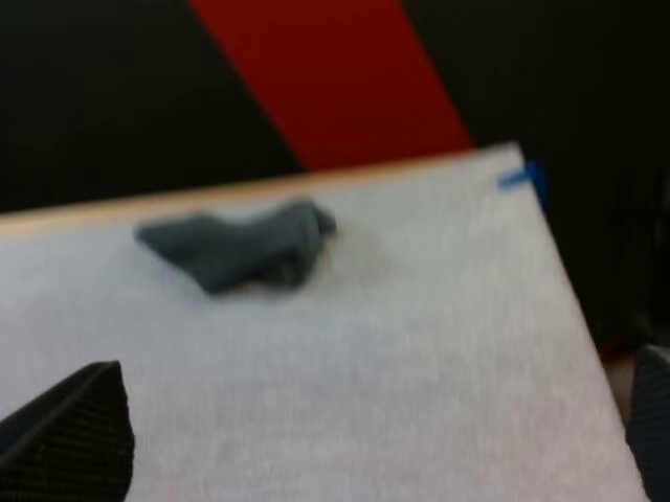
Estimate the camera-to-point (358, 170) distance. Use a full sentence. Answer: In this image, the depth of point (358, 170) is roughly 116.5 cm.
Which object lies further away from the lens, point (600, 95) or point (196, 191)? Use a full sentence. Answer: Between point (600, 95) and point (196, 191), the more distant from the lens is point (196, 191).
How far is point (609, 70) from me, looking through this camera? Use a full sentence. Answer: The distance from the camera to point (609, 70) is 101.0 cm.
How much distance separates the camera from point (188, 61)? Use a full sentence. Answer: Looking through the camera, point (188, 61) is about 104.6 cm away.
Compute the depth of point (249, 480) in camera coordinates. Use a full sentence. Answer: Along the camera's viewing axis, point (249, 480) is 50.3 cm out.
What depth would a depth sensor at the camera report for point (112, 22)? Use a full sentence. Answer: Measured from the camera, point (112, 22) is 101.2 cm away.
